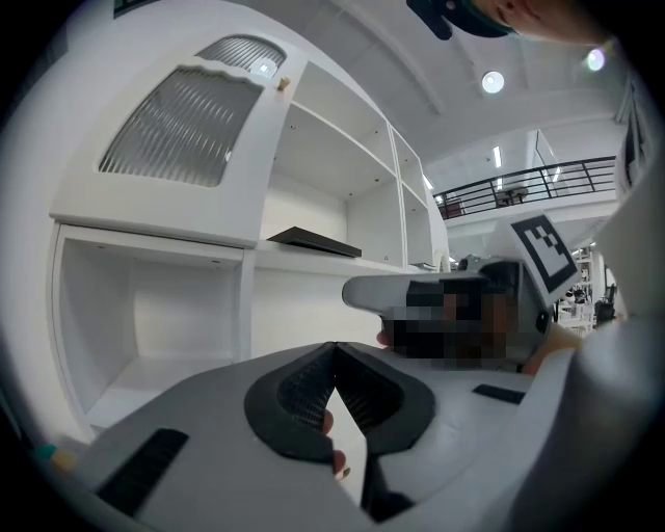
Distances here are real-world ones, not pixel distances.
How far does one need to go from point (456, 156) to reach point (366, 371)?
17.576 feet

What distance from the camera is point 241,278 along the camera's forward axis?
0.18 m

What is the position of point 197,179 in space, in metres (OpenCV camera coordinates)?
(-0.160, -0.103, 0.138)

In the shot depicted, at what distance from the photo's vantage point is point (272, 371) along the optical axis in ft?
0.22

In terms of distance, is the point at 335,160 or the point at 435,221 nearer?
the point at 335,160

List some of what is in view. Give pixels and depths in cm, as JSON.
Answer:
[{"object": "dark slab", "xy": [315, 242], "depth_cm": 21.3}]

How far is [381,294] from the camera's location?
0.343 ft

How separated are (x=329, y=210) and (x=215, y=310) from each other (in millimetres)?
495

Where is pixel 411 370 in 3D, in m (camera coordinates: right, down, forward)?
(0.040, 0.053, 0.065)

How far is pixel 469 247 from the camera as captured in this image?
13.469 feet

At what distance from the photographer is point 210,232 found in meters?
0.14

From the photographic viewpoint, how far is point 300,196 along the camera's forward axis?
508 mm

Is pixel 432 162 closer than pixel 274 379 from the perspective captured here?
No

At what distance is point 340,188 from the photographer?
0.55m

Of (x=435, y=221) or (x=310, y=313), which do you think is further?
(x=435, y=221)

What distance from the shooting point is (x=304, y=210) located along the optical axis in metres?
0.52

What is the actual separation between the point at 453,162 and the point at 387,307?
5391 mm

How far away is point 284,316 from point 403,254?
0.40 metres
